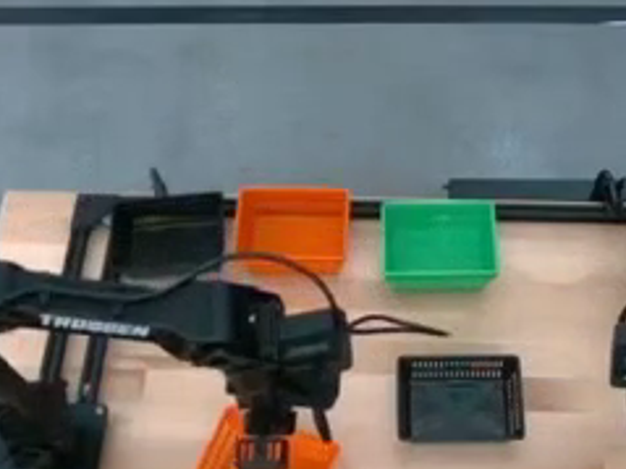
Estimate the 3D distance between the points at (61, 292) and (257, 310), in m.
0.18
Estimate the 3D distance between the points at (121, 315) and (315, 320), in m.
0.18
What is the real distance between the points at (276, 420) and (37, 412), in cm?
25.4
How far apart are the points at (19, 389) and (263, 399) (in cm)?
24.9
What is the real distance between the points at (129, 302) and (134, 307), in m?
0.006
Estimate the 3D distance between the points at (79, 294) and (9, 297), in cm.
5.5
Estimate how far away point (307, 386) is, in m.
0.88
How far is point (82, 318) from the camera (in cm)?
69.3
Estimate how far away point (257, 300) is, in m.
0.81
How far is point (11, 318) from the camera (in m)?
0.67
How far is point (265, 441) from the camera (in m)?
0.88
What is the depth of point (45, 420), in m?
0.90
